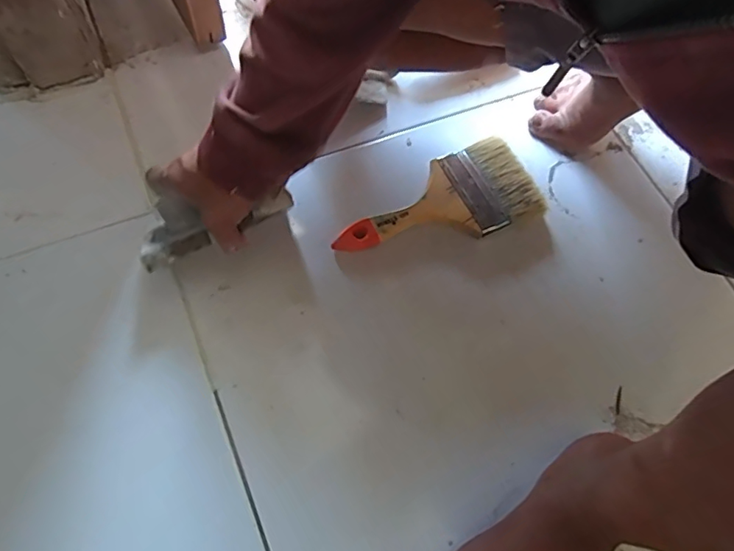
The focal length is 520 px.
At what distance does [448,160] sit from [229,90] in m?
0.24

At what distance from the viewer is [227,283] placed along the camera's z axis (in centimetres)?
48.7

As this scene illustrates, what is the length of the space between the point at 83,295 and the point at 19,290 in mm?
54

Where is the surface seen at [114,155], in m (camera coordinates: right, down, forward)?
(-0.262, -0.124, 0.538)

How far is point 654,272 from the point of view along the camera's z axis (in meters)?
0.53

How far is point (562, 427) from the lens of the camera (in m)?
0.45

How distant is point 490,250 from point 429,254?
6.1 cm

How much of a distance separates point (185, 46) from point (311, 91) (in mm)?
357

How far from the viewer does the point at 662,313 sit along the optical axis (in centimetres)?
50.8

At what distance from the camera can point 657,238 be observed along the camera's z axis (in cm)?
53.9

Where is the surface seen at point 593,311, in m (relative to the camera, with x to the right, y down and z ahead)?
(0.220, 0.035, 0.503)

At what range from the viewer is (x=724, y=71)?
0.16 meters

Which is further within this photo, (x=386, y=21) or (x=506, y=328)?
(x=506, y=328)

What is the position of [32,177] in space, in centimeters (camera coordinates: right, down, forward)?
(-33.2, -9.8, 51.4)

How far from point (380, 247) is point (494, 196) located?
0.13 metres

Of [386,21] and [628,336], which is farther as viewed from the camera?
[628,336]

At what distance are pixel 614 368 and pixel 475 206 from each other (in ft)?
0.66

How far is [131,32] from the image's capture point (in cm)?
60.1

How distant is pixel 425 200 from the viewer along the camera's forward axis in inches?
20.48

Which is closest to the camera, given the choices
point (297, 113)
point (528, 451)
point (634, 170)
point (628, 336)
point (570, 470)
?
point (297, 113)

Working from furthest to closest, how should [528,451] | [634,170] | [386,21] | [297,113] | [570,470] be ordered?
[634,170] > [528,451] > [570,470] > [297,113] > [386,21]

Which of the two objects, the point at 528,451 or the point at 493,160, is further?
the point at 493,160

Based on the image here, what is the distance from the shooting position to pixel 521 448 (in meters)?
0.44
